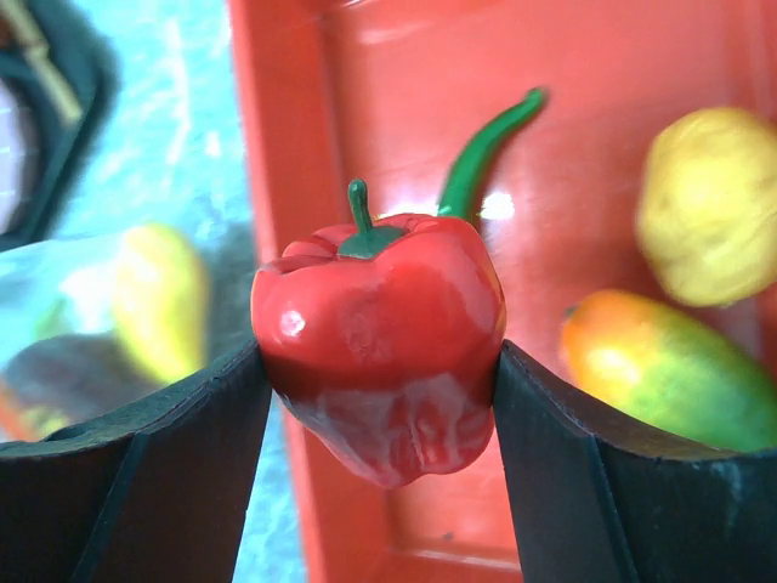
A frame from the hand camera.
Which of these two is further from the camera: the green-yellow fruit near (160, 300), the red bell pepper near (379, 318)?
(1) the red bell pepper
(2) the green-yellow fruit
2
